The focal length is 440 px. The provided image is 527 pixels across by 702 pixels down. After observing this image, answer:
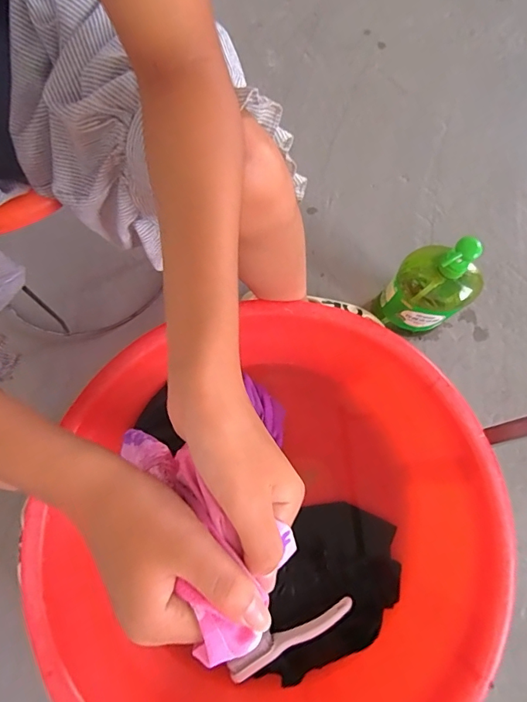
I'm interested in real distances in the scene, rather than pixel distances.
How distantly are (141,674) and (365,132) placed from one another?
98.4cm

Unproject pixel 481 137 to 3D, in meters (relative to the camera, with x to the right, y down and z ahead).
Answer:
(0.458, -0.451, 0.881)

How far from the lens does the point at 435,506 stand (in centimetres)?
63.3

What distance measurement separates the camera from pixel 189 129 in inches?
10.29

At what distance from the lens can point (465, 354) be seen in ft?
2.527

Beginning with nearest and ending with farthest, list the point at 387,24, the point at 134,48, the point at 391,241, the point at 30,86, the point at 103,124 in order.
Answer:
the point at 134,48 → the point at 103,124 → the point at 30,86 → the point at 391,241 → the point at 387,24

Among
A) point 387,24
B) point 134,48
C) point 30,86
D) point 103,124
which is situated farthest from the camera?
point 387,24

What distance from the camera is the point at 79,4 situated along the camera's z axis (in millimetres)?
339

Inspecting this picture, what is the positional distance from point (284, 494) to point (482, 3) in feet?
4.133

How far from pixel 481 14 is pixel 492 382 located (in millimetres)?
871

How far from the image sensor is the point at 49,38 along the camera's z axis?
0.361 m

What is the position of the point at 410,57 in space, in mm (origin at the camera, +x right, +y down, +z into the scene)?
(332, -663, 939)

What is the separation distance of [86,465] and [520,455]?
0.745 meters

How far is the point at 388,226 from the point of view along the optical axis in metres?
0.824

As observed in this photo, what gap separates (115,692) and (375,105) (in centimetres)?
106.8

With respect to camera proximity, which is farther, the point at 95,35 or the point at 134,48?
the point at 95,35

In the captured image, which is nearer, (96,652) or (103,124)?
(103,124)

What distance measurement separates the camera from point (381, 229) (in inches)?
32.45

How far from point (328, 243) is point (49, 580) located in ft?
2.206

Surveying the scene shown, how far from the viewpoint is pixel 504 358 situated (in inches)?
30.18

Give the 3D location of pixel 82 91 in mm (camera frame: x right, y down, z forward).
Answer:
(-152, -218, 361)

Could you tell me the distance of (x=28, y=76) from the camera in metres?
0.381

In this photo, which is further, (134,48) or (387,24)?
(387,24)
